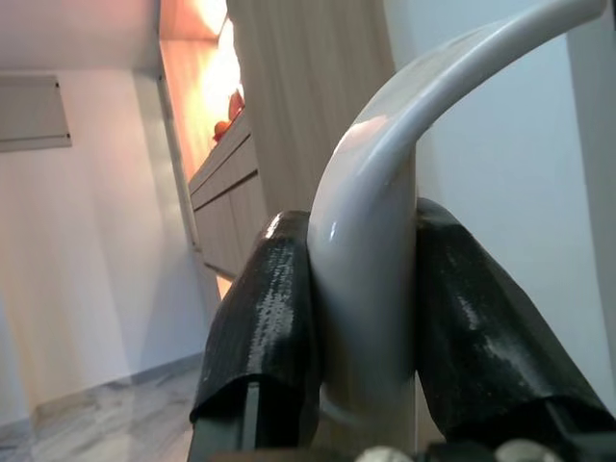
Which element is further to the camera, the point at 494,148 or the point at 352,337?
the point at 494,148

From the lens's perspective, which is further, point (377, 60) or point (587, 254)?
point (377, 60)

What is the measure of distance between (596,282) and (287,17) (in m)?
0.859

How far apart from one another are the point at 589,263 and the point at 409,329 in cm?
78.8

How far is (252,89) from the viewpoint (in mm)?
907

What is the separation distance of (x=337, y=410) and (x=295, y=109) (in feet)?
3.006

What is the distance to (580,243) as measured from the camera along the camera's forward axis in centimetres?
69.9

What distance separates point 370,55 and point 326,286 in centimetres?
104.4

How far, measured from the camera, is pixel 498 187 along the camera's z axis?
82.6 centimetres

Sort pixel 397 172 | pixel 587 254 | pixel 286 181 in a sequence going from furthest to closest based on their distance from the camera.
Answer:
1. pixel 286 181
2. pixel 587 254
3. pixel 397 172

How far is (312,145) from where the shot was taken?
94.6 cm

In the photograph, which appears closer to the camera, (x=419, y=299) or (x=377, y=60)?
(x=419, y=299)

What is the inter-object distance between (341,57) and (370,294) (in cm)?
100.9

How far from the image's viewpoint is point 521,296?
6.1 centimetres

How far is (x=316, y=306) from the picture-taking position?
7.0cm

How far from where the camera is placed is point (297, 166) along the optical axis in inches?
36.61

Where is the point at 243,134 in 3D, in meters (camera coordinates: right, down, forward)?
(-0.158, -0.225, 0.957)

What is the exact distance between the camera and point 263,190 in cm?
89.9

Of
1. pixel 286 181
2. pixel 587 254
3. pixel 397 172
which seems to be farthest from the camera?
pixel 286 181

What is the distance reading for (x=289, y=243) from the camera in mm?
69

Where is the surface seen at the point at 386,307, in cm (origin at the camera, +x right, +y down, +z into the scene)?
(1.3, 1.4, 6.7)

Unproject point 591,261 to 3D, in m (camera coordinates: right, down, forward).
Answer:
(0.502, 0.063, 0.687)

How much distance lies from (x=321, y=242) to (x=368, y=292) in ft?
0.038
